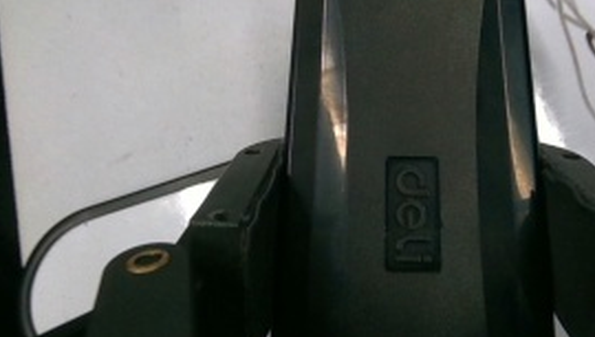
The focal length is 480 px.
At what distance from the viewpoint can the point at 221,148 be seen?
0.135 metres

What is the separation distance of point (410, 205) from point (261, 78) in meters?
0.076

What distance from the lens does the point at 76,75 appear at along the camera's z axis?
15.0 cm

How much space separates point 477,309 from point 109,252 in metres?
0.095

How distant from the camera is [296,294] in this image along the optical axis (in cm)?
7.6

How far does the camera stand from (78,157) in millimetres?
143

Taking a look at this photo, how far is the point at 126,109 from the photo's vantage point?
14.4 cm

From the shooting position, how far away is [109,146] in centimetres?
14.2

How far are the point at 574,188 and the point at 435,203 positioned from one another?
0.021 meters

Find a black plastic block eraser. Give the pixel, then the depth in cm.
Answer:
(408,95), 8.2 cm

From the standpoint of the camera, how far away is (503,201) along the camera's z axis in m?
0.075

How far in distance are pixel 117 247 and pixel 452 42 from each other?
9.7 centimetres

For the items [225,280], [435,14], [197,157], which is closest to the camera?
[225,280]

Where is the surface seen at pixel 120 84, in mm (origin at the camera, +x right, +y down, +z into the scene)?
(-52, -25, 147)

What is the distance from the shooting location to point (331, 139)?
0.082 m

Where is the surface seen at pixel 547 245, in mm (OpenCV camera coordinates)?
(40, 12, 72)

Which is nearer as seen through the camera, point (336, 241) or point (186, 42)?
point (336, 241)

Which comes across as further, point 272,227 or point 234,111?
point 234,111
